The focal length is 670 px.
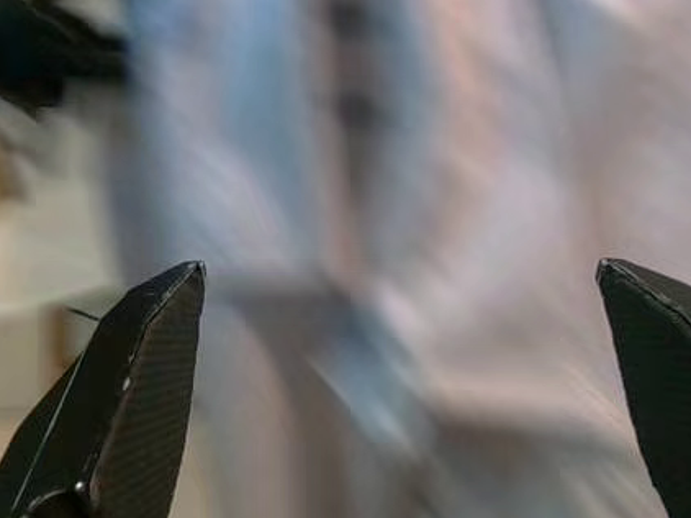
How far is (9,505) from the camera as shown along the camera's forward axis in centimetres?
6.7

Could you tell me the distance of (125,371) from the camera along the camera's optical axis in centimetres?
8.0

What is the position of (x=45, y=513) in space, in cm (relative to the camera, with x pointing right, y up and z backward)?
(-2.9, -2.5, -6.7)

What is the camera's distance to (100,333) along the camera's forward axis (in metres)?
0.087

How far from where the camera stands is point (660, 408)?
0.094 m

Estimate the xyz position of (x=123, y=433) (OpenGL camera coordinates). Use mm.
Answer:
(-25, -19, -77)

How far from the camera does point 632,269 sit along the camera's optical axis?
10.4cm

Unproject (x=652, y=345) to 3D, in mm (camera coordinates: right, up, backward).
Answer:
(44, -12, -96)

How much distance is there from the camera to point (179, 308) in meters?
0.097

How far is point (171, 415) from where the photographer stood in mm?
92

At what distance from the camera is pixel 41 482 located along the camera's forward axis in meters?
0.069

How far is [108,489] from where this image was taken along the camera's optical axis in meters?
0.073
